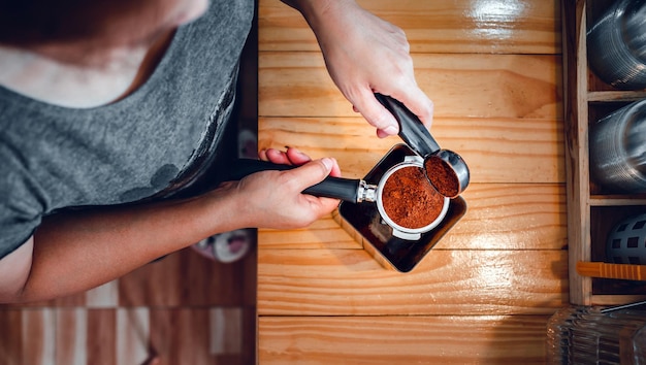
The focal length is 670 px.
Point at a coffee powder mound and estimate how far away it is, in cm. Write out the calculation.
Position in the image: (411, 198)
Endpoints: (392, 173), (430, 223)
Span in the image = √((430 - 392)² + (223 - 173)²) = 63 px
Actual span ≈ 5.9 cm
Depth = focal length · actual span / span in the image = 670 · 5.9 / 63 = 62.7 cm
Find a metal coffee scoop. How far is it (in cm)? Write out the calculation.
Position in the image: (429, 150)
Endpoints: (377, 93), (462, 191)
Span in the image = √((462 - 377)² + (191 - 93)²) = 130 px
Actual span ≈ 11.6 cm
Depth = focal length · actual span / span in the image = 670 · 11.6 / 130 = 59.8 cm
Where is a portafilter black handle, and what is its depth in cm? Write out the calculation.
Position in the image: (316, 190)
Endpoints: (231, 166), (362, 193)
Span in the image = √((362 - 231)² + (193 - 166)²) = 134 px
Actual span ≈ 12.3 cm
Depth = focal length · actual span / span in the image = 670 · 12.3 / 134 = 61.5 cm
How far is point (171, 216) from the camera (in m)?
0.589
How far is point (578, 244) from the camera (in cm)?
68.0
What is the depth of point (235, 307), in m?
0.938
